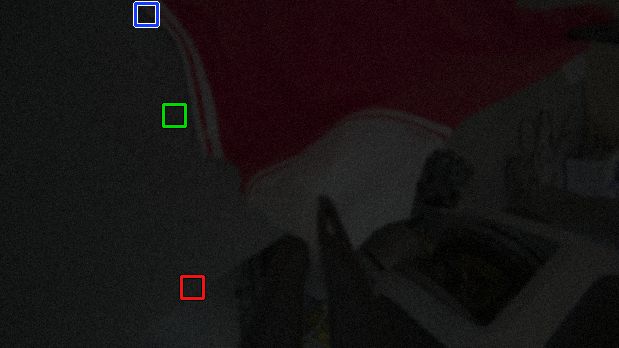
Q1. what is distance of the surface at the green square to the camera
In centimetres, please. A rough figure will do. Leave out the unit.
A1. 18

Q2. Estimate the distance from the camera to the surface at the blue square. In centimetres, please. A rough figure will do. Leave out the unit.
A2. 16

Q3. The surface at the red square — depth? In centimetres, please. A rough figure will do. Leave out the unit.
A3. 20

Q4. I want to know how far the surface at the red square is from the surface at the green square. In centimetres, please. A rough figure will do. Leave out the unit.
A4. 14

